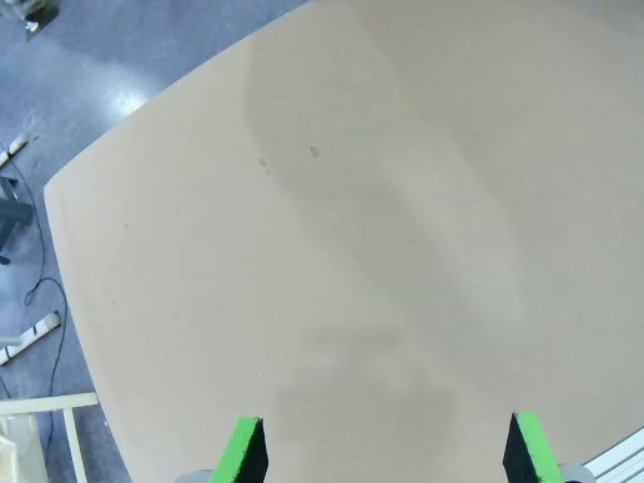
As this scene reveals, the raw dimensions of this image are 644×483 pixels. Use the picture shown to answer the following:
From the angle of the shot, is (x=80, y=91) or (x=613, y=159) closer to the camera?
(x=613, y=159)

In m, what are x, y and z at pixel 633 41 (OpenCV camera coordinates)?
(0.351, -0.230, 0.389)

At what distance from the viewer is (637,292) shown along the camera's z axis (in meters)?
0.355

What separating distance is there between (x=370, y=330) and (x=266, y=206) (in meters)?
0.166

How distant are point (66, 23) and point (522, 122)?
241.1cm

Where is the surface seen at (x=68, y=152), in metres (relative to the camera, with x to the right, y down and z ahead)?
(-1.112, -0.405, 1.750)

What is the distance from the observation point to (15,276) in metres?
1.738

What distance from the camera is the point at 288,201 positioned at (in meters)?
0.463

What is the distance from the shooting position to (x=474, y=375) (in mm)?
385

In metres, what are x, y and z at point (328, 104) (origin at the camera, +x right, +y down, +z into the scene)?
(0.008, -0.147, 0.470)

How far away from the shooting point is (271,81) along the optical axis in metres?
0.494

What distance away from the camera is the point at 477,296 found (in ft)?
1.304

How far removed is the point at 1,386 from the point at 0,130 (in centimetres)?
133.5

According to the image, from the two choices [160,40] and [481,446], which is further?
[160,40]

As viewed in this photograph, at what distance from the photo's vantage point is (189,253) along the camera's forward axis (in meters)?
0.485

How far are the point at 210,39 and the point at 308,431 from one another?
5.364 feet

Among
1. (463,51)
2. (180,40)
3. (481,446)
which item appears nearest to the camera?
(481,446)

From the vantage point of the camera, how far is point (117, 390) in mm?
484

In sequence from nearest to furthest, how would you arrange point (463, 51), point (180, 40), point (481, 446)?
1. point (481, 446)
2. point (463, 51)
3. point (180, 40)

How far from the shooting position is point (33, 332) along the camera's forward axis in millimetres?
1598

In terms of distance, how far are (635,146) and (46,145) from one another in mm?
2172

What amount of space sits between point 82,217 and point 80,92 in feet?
5.329

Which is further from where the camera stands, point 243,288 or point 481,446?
point 243,288
